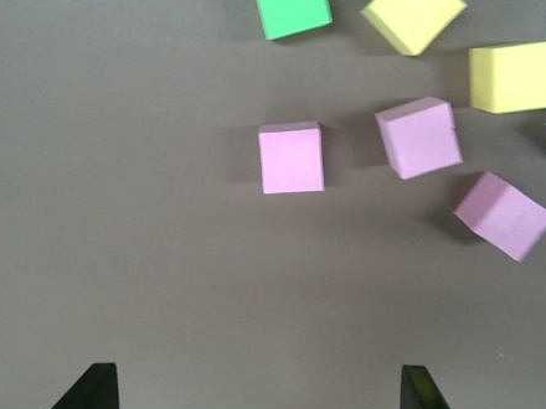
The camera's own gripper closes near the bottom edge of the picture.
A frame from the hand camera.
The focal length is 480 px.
Prompt: What left-right shift would put the TCP in line with the yellow cube at x=416, y=4? Report lengths in centimetres. Digits only. Count right as positive.
Response: 12.4

Prompt: What planar move lines the claw up with the pink block at x=499, y=212, no forward motion? Report lengths in centimetres. Digits only. Positive means right and up.
Response: [22.6, 3.2]

Prompt: how far do the fingers have to go forward to get to the pink cube at x=418, y=134
Report lengths in centimetres. Digits only.
Response: 31.3

Prompt: Horizontal alignment with the pink cube at x=418, y=134 requires moving which way, left or right?
Response: right

Prompt: Project the fingertip-to-yellow cube at x=416, y=4 vector onto the approach axis: how long is it? Report lengths in centimetres. Digits only.
Response: 28.7

